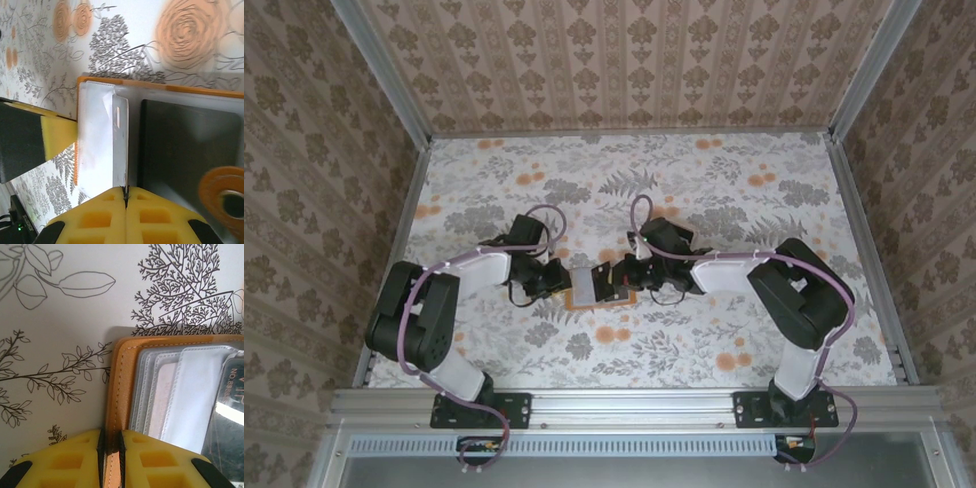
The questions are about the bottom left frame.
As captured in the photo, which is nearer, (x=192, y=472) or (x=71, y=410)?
(x=192, y=472)

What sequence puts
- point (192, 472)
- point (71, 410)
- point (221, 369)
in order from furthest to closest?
point (221, 369)
point (71, 410)
point (192, 472)

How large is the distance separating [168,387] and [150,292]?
41mm

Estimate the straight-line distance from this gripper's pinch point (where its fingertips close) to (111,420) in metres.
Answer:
0.012

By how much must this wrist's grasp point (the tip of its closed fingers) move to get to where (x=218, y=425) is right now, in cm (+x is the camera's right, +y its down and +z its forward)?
(5.9, -0.1, 2.2)

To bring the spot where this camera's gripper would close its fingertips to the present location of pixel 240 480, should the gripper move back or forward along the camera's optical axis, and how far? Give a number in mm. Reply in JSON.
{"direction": "forward", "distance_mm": 28}

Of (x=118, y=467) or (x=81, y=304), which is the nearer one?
(x=81, y=304)

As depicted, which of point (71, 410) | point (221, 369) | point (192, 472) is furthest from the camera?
point (221, 369)

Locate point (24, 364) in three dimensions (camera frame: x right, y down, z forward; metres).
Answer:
(-0.033, -0.001, 0.064)

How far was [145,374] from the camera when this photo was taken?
0.272 feet

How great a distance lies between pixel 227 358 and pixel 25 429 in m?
0.099

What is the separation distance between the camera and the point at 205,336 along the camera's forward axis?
0.102 meters

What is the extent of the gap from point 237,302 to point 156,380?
0.230ft

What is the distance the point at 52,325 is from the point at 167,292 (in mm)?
51

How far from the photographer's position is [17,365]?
6.3 centimetres

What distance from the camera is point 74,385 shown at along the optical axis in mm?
77

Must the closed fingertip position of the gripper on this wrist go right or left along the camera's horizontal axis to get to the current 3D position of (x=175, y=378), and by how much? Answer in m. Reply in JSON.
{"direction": "right", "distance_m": 0.028}

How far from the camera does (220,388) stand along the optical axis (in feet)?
0.359

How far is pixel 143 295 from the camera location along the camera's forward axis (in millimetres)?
80

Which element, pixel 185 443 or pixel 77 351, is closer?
pixel 77 351

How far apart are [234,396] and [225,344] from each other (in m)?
0.028

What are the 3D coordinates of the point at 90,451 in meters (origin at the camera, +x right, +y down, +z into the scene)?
(-0.011, 0.030, 0.068)

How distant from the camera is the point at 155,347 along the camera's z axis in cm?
8.5

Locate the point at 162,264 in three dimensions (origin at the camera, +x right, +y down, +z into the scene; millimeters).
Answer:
(16, -40, 80)

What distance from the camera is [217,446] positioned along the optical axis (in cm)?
12.0

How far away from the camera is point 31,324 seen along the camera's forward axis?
6.1 centimetres

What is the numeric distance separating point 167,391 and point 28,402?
5.8 cm
